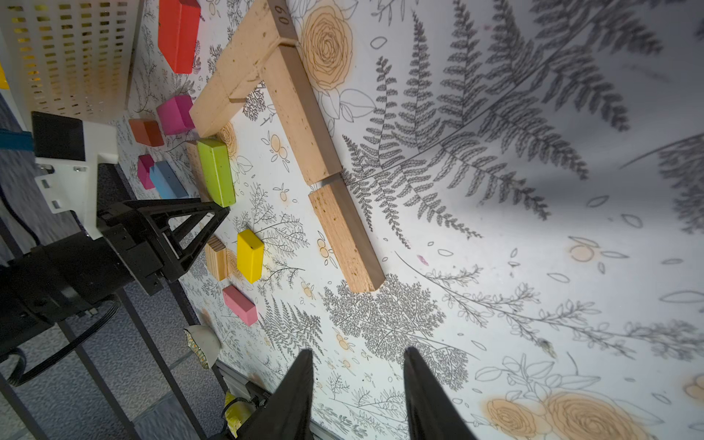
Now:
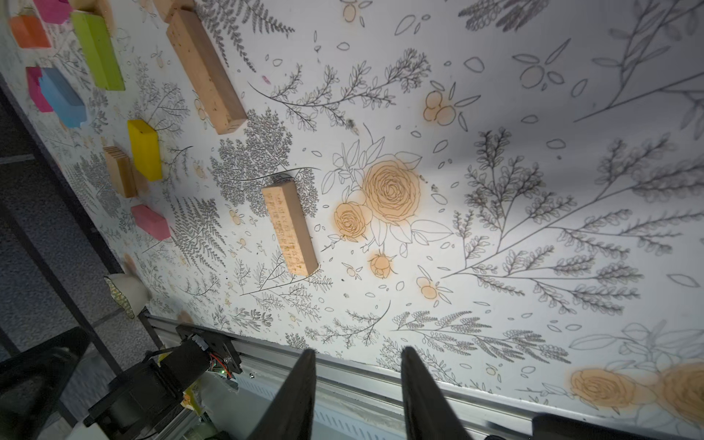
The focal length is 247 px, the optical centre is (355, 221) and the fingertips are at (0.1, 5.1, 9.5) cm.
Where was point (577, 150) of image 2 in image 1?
out of view
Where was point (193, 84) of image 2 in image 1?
[329, 239]
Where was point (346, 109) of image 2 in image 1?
[542, 330]
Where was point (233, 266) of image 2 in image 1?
[328, 374]
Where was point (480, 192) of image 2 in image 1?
out of view
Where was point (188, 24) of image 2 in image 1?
[338, 196]
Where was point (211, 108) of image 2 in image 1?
[350, 271]
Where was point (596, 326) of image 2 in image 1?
out of view
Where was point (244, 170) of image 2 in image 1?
[366, 314]
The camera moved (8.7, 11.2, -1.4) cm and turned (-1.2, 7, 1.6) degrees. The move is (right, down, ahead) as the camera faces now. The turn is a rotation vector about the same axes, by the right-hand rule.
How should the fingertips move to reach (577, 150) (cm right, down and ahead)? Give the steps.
Match in image 1: out of view, so can't triangulate
Depth ≈ 10.8 cm
Right of the camera ≈ 9.7 cm
Down from the camera ≈ -2.9 cm
Offset = (right, down, depth) - fingertips = (9.7, -2.9, 10.8) - (0.1, 5.1, 9.5) = (9.6, -8.0, 1.3) cm
Between the fingers? no
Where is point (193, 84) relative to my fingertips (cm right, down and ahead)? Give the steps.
Match in image 1: (329, 239)
Lens distortion: small
With the camera's turn undone = (329, 239) rotated by (1.2, -7, -1.6) degrees = (298, 235)
Shift in y = 235 - 84 = 151 px
Pixels from centre = 235 - 221 = 14 px
Depth = (focal length × move down - pixels from centre × move ahead) / shift = (247 × 11.2 - 14 × (-1.4)) / 151 = (2766.4 - (-19.6)) / 151 = 2786 / 151 = 18.5 cm
Right of the camera ≈ -12.2 cm
Down from the camera ≈ -9.6 cm
Offset = (right, down, depth) - fingertips = (-12.2, -9.6, 18.5) - (0.1, 5.1, 9.5) = (-12.3, -14.7, 9.0) cm
Between the fingers? no
